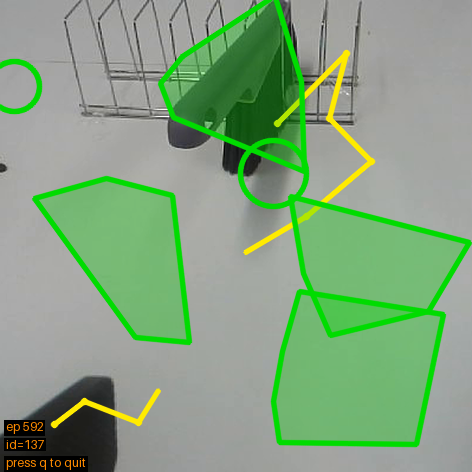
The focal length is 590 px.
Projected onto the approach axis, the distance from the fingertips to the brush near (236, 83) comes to 39 centimetres.
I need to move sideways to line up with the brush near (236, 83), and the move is 4 centimetres to the left.
